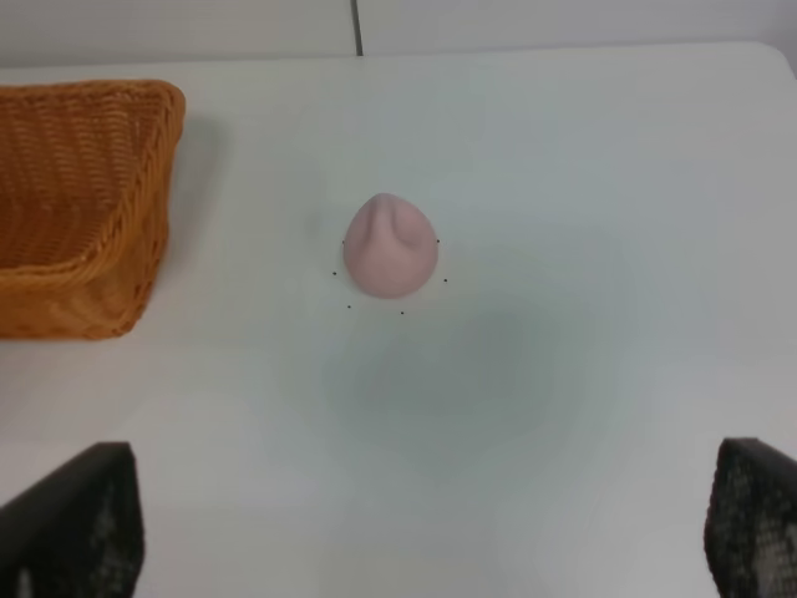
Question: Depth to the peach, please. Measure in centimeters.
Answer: 47.6 cm

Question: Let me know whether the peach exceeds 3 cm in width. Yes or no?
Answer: yes

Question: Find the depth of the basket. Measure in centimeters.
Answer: 56.9 cm

